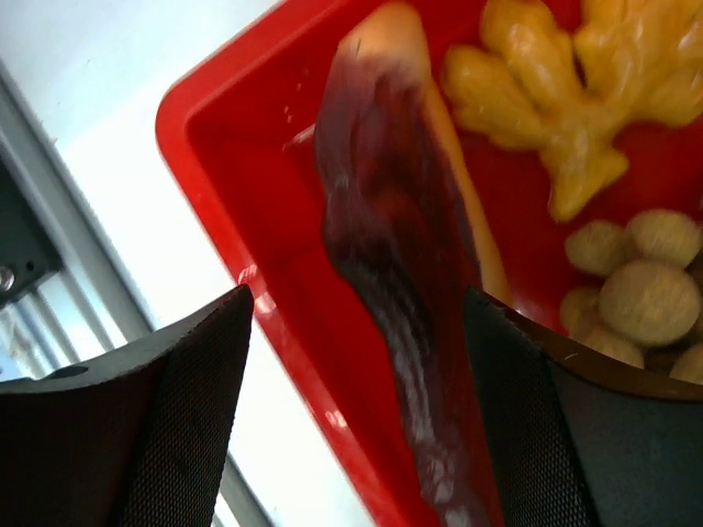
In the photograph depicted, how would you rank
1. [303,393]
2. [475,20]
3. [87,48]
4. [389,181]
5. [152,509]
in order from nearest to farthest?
[152,509]
[389,181]
[303,393]
[475,20]
[87,48]

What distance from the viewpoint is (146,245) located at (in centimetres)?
26.0

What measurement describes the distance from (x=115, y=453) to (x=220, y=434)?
44mm

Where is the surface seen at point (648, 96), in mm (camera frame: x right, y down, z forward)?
(123, -57, 173)

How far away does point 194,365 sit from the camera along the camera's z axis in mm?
92

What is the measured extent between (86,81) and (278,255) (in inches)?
6.97

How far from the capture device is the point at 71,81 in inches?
10.14

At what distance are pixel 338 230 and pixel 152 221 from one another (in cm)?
16.8

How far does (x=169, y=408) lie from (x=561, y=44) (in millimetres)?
194

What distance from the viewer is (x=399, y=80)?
5.51 inches

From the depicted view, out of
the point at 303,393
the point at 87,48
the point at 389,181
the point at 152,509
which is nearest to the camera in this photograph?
the point at 152,509

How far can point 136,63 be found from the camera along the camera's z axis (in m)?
0.247

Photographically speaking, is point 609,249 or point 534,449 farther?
point 609,249

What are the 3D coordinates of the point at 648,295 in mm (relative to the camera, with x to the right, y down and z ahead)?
(98, 18, 136)

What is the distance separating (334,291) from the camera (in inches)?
7.50

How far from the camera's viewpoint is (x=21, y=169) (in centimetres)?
27.0

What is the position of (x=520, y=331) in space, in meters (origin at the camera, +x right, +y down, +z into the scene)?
(0.040, 0.020, 0.097)

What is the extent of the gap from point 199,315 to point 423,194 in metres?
0.088

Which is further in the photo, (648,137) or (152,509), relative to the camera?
(648,137)

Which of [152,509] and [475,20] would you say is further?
[475,20]

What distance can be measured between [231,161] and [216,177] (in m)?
0.014

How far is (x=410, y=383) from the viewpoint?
0.149 meters

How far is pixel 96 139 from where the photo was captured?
0.849ft
